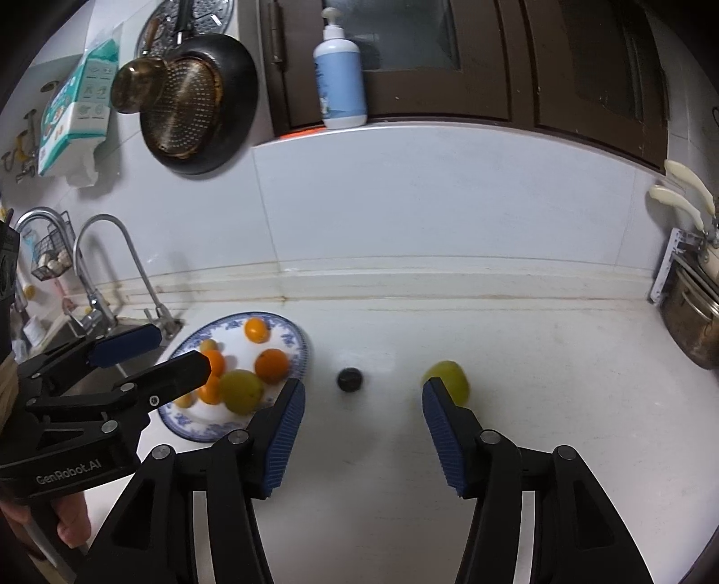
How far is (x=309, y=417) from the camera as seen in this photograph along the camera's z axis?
269 millimetres

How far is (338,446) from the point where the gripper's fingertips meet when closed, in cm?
14.7

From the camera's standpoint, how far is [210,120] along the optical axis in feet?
0.837

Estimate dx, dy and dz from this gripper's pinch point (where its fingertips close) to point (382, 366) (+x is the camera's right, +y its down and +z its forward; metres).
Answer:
(0.022, 0.030, 0.188)

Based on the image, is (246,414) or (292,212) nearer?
(246,414)

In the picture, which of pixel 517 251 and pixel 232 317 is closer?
pixel 517 251

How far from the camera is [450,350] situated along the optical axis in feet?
1.068

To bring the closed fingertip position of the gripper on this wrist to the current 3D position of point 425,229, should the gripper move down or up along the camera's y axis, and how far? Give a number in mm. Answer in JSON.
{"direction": "up", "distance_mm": 147}

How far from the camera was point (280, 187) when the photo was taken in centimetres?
35.2

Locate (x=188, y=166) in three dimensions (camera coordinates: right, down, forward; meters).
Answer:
(-0.260, -0.211, 0.312)

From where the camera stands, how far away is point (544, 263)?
363 mm

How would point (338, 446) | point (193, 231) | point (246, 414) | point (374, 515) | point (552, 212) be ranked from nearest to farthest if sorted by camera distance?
point (374, 515) < point (338, 446) < point (246, 414) < point (552, 212) < point (193, 231)

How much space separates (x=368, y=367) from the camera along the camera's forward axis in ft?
1.049

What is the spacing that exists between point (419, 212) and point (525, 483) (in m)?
0.347

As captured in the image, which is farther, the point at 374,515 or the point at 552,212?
the point at 552,212

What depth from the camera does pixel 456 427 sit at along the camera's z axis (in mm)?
81

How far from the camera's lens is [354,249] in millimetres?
400

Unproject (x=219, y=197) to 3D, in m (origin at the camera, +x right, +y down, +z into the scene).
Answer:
(-0.225, -0.175, 0.368)

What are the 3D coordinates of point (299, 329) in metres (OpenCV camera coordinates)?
(-0.090, 0.029, 0.387)

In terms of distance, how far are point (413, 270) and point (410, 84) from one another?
285 mm

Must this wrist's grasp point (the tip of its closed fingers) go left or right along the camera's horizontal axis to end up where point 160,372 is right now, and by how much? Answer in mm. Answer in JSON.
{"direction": "left", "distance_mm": 91}

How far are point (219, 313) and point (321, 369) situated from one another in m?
0.247

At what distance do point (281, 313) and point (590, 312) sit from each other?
19.89 inches

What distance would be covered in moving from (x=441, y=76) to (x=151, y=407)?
0.469 meters

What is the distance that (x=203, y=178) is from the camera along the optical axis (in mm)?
348

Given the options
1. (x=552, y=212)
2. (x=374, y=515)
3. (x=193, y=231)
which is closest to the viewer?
(x=374, y=515)

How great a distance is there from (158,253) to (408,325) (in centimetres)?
49.9
